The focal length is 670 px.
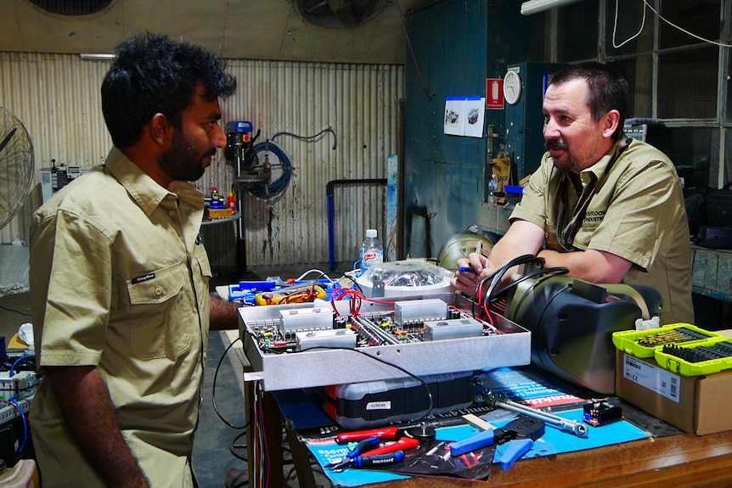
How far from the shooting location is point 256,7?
618cm

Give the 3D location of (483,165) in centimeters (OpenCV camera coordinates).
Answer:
(91, -61, 518)

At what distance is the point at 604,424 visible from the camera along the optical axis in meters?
1.48

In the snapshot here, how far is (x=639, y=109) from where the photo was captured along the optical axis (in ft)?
14.4

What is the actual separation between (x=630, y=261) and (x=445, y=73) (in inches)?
162

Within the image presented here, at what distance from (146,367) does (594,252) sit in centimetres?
134

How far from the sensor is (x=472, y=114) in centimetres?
530

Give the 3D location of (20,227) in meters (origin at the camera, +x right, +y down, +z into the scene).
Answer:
(-3.24, -0.16, 6.25)

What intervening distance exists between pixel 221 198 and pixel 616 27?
367 centimetres

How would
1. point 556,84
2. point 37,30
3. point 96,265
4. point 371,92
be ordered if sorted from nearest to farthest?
point 96,265 < point 556,84 < point 37,30 < point 371,92

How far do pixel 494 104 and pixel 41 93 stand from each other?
4.16m

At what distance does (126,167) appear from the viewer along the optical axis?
1496 millimetres

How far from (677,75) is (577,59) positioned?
3.24 feet

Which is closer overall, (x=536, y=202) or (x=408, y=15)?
(x=536, y=202)

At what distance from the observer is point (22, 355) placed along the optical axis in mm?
2590

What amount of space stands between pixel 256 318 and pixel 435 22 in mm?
4809

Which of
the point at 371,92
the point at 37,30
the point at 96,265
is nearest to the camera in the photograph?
the point at 96,265

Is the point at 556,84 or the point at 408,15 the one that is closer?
the point at 556,84

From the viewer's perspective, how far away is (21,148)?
14.9 feet

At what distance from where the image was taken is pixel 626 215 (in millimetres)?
2033

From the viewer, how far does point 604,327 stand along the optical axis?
159cm

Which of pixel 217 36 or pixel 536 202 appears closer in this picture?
pixel 536 202

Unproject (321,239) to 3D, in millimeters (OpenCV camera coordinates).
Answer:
(-483, -46, 7223)
